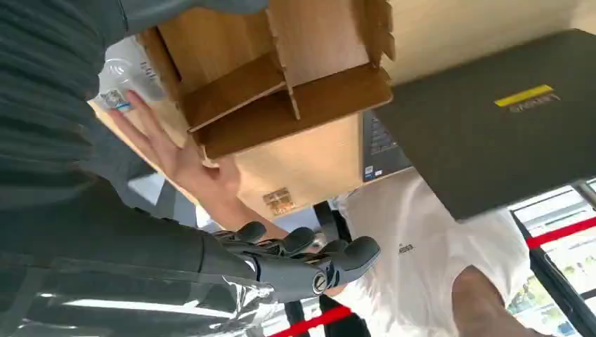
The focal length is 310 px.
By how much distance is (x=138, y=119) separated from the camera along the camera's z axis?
33.5 centimetres

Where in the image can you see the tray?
(282, 91)

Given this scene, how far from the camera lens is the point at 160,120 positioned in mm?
347

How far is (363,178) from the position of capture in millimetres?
613

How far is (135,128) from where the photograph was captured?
33.3 cm
